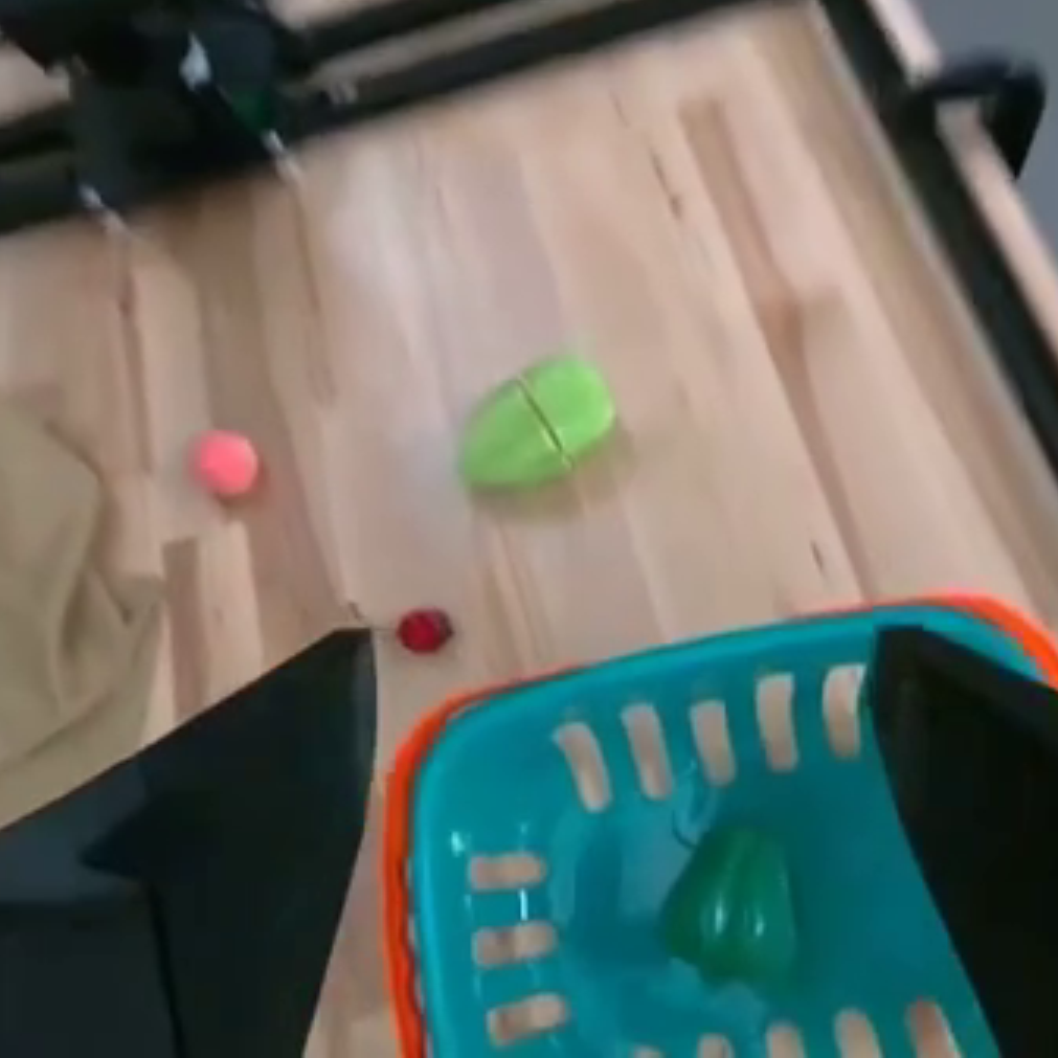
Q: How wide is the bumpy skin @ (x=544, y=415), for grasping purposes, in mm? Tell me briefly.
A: I'd put it at 49 millimeters.
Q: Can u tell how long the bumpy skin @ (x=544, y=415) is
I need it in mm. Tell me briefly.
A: Around 73 millimeters, longest side.
